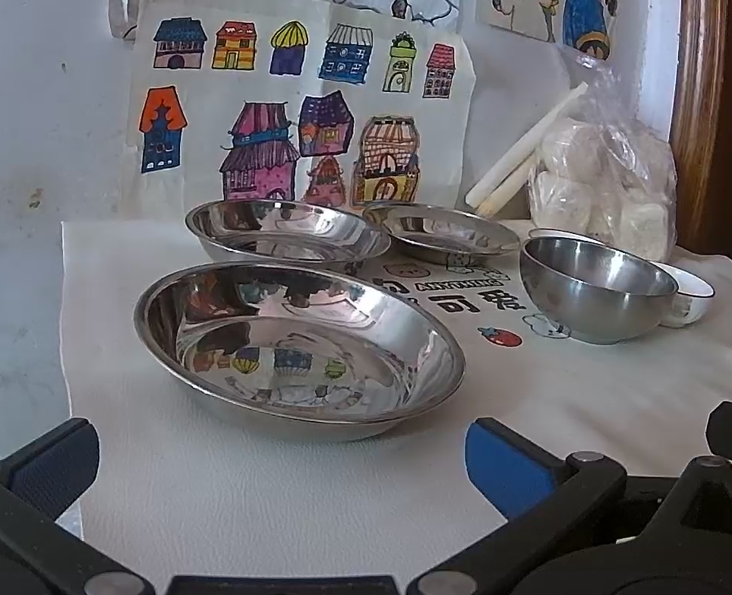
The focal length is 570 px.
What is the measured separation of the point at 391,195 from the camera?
2.023ft

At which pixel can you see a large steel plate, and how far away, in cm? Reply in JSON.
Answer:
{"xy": [299, 349], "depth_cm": 30.3}

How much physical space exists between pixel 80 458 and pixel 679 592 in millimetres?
118

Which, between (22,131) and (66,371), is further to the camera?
(22,131)

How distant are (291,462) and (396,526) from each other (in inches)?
2.12

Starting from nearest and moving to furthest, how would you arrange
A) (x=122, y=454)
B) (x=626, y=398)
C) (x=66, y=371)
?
1. (x=122, y=454)
2. (x=66, y=371)
3. (x=626, y=398)

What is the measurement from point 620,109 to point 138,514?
631mm

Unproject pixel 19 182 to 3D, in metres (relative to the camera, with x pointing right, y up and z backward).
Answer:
(-0.306, 0.103, -0.432)

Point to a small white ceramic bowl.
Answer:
(690, 292)

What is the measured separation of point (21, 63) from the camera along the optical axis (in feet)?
1.291

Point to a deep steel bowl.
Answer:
(595, 288)

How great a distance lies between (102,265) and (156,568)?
291 millimetres

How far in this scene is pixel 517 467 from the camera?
11.6 centimetres

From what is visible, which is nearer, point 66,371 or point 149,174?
point 66,371

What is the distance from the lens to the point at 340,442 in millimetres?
246

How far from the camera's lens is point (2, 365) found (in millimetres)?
484

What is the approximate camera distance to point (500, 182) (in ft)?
2.183

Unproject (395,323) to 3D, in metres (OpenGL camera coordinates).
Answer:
(0.017, -0.015, -0.327)

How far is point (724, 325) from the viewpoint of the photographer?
0.460 metres

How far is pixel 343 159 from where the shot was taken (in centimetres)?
57.5
